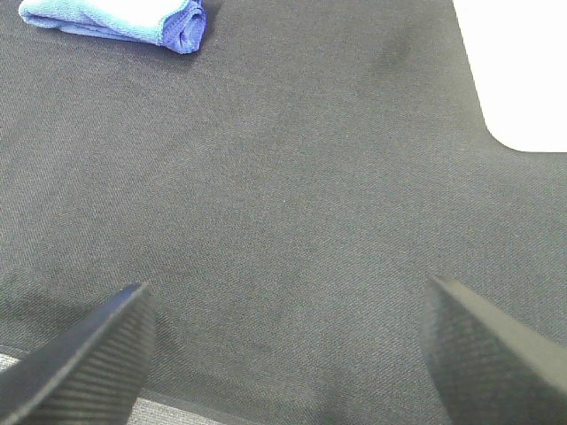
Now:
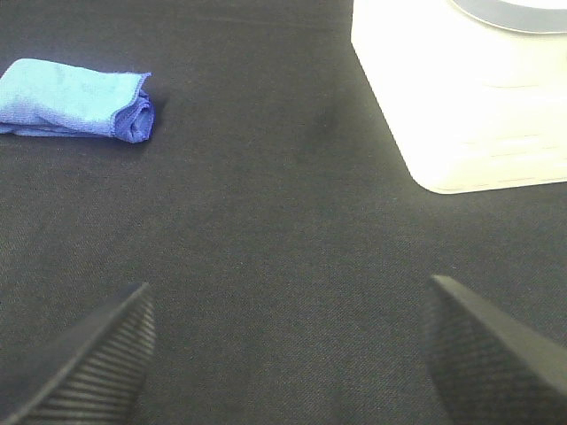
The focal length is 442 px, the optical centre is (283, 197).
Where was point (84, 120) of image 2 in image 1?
[131, 24]
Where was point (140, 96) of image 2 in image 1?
[192, 0]
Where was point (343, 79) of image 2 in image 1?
out of view
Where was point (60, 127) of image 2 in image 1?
[106, 29]
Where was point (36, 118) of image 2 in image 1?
[81, 15]
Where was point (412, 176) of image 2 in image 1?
[486, 126]
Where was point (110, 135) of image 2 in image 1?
[157, 43]
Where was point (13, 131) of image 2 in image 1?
[59, 27]
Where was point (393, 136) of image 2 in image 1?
[472, 75]
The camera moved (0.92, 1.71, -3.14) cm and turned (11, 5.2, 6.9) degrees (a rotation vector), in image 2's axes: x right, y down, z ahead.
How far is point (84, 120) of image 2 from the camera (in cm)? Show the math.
Same point in image 1: (131, 24)
Lens distortion: small
With the camera's turn undone = (131, 24) rotated by (-11, -5.2, -6.9) degrees = (79, 133)
Shift in y = 133 - 120 = 13 px
Pixels from centre = 133 - 197 = -64 px
Depth = (focal length * move down - pixels from centre * move ahead) / shift = (442 * 1.71 - (-64) * (-3.14)) / 13 = (755.82 - 200.96) / 13 = 554.86 / 13 = 42.7 cm
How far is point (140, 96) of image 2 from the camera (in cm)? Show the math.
Same point in image 1: (192, 0)
Lens distortion: small
With the camera's turn undone = (192, 0) rotated by (-11, -5.2, -6.9) degrees = (139, 105)
Shift in y = 105 - 96 = 9 px, too small to triangulate
Depth: about 46.8 cm
